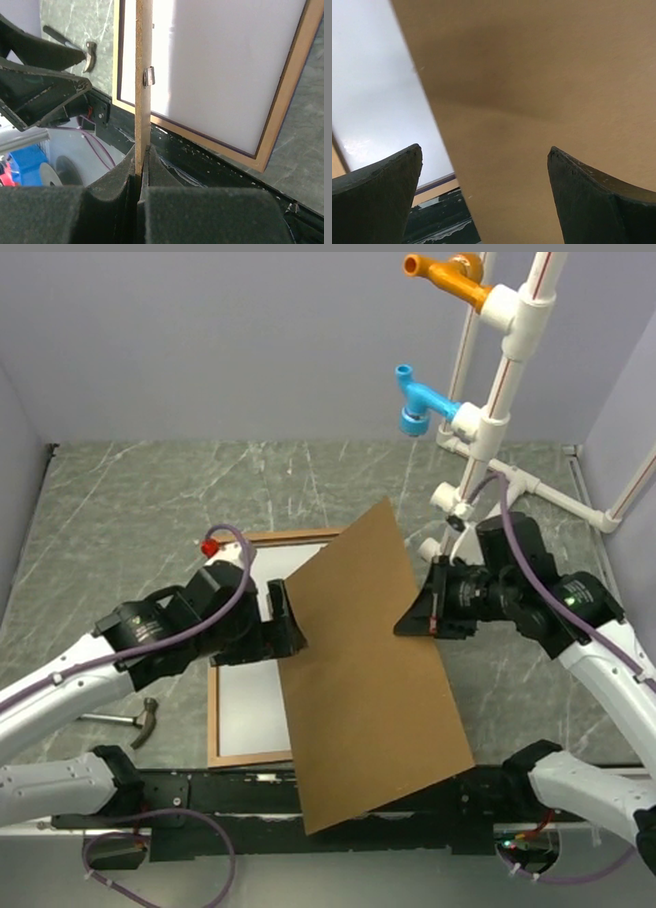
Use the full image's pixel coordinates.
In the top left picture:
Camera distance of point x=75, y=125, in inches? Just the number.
26.6
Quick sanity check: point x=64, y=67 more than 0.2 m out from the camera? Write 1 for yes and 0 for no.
1
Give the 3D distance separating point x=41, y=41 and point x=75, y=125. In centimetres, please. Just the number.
43.0
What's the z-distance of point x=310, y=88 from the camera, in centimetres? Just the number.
27.5
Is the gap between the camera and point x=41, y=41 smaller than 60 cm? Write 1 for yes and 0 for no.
1
